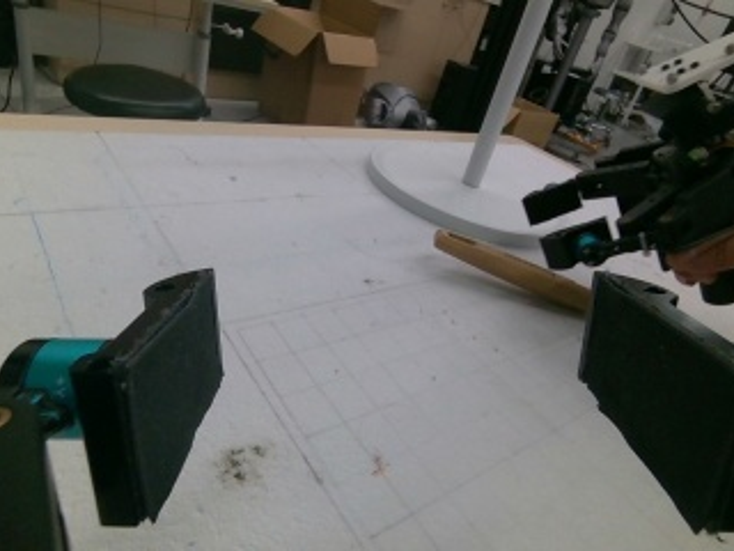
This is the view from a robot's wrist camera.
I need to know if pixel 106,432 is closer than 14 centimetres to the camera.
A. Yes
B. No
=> A
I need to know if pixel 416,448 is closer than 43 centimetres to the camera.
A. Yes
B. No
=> A
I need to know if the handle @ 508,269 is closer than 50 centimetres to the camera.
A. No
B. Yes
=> B
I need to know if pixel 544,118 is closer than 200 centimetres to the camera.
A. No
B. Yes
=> A
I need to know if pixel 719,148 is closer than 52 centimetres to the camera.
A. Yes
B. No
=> A
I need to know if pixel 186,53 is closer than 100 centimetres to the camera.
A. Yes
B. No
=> B
